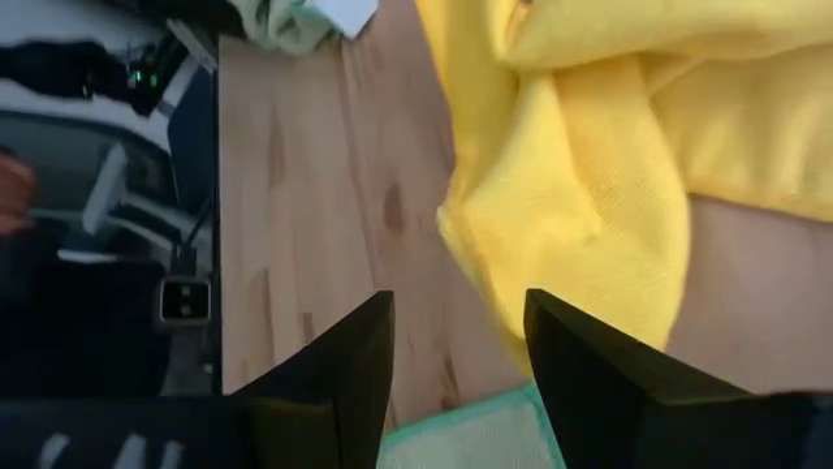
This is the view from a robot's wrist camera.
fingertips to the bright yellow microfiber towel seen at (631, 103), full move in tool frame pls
Go 7.3 centimetres right, 4.6 centimetres up and 8.1 centimetres forward.
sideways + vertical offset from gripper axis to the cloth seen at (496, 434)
To center the cloth seen at (496, 434) on the tool axis, the gripper moves 2.3 centimetres right and 9.9 centimetres down.
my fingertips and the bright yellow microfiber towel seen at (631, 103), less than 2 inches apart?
No.
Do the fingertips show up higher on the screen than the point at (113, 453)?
Yes.
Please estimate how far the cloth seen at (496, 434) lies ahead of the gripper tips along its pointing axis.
That'd be 5.5 centimetres.
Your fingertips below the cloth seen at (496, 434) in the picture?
No.
